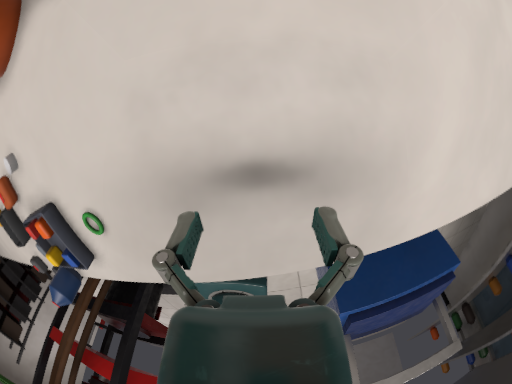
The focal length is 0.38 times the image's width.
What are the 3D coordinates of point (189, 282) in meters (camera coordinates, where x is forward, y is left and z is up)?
(0.074, 0.029, -0.039)

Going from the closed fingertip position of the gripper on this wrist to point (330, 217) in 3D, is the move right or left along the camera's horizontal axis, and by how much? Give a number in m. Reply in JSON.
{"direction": "right", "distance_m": 0.041}

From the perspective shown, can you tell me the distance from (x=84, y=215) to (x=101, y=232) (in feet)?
0.121

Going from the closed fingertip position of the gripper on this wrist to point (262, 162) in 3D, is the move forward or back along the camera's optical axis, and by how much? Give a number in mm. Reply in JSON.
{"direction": "forward", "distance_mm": 52}

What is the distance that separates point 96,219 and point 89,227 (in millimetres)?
36

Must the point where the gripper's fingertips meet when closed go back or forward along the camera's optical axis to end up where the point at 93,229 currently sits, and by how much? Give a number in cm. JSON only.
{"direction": "forward", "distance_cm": 10.3}

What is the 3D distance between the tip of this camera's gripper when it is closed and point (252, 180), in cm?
6.8

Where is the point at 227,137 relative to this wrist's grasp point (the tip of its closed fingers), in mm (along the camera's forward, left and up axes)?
(39, 24, 62)

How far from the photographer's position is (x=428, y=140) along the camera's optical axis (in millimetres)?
150

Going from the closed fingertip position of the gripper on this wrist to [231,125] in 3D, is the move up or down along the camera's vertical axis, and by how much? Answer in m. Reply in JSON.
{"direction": "up", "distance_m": 0.071}

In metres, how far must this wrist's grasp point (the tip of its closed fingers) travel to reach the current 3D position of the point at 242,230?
0.103

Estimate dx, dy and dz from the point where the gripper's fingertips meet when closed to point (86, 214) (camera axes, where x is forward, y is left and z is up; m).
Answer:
(0.083, 0.243, -0.016)

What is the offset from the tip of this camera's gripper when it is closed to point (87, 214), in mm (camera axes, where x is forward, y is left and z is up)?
(84, 241, -16)

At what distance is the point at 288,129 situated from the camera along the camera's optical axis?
15.4 cm

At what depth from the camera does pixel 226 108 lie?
14.4 centimetres

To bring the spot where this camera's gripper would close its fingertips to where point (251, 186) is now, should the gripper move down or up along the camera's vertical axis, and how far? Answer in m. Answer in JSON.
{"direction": "up", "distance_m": 0.022}

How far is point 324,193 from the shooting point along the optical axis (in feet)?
0.621

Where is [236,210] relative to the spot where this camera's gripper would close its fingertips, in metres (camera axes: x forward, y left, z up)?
(0.082, 0.021, -0.003)

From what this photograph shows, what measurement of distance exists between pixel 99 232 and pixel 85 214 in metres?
0.035

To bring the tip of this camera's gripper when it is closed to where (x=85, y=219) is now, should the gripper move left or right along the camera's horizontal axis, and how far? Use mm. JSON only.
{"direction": "left", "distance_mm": 255}
